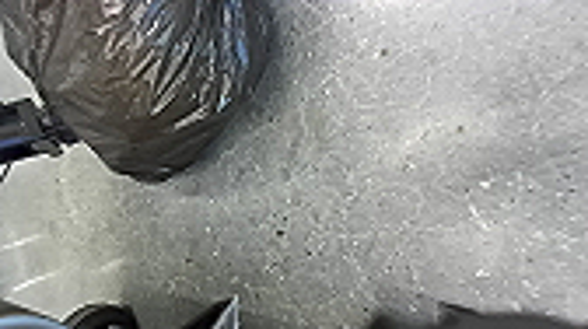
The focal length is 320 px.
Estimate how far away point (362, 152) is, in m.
0.321
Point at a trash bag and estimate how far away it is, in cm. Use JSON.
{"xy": [141, 68], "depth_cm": 28.6}
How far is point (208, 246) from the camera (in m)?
0.473
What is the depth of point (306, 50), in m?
0.342
